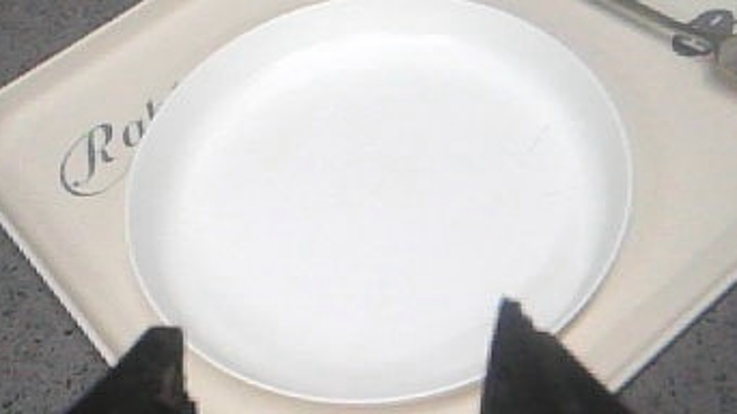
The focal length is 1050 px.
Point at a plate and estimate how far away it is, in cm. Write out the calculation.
Position in the image: (382, 164)
Endpoints: (128, 199), (630, 199)
Span in the image = 630 - 128 = 502 px
True span ~ 18.2 cm
Distance from the camera = focal length * true span / span in the image = 1050 * 18.2 / 502 = 38.1 cm
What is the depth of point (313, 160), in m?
0.411
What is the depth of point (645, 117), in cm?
40.6
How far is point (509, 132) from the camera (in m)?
0.405
